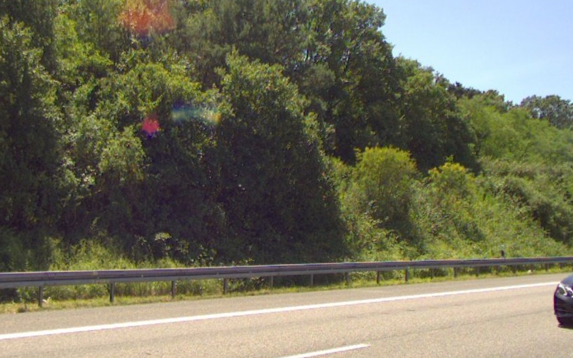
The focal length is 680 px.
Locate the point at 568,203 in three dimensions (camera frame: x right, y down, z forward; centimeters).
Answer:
(1823, 175, 4943)

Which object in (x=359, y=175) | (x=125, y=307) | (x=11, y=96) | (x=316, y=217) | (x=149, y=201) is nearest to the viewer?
(x=125, y=307)

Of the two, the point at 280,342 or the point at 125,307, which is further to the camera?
the point at 125,307

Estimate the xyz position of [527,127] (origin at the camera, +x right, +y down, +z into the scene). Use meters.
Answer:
(25.82, -5.13, 81.93)

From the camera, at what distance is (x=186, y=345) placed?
902 centimetres

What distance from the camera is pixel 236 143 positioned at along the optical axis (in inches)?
1137

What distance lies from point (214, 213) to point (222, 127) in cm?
312

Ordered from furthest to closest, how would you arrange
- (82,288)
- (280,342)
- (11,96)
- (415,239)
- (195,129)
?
1. (415,239)
2. (195,129)
3. (11,96)
4. (82,288)
5. (280,342)

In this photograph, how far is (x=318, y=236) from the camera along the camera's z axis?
2800cm

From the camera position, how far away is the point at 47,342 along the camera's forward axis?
889 cm

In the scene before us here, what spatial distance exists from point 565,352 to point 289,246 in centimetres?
1678

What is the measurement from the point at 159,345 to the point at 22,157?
11.5m

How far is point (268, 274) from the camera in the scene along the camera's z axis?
74.7ft

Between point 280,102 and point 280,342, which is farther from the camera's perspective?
point 280,102

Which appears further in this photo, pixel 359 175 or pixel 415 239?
pixel 359 175

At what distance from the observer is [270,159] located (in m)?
26.8

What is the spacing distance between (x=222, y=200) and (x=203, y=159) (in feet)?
5.77

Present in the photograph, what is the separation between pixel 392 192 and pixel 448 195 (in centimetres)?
752

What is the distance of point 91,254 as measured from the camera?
18.9 meters

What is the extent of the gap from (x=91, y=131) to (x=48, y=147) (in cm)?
185

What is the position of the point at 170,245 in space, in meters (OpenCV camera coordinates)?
(-3.64, 2.00, 21.12)

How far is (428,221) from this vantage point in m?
37.3

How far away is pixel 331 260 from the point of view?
22101 mm
